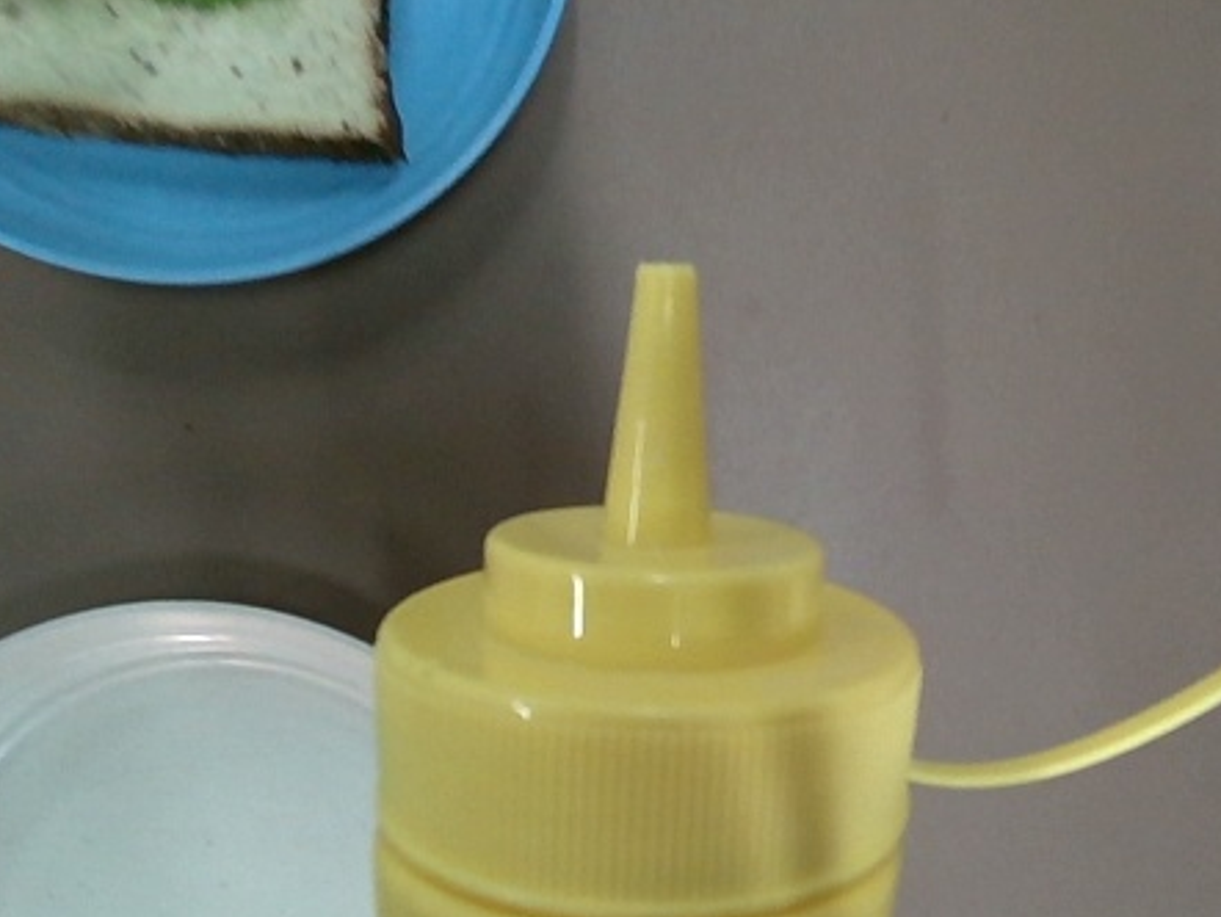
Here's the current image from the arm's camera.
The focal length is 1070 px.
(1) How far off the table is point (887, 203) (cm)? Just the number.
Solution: 0.0
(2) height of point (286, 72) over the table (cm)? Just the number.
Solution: 1.6
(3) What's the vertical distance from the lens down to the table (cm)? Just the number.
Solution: 30.5
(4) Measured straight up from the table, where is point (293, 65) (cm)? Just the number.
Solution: 1.6
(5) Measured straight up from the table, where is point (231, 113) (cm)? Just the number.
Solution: 1.6
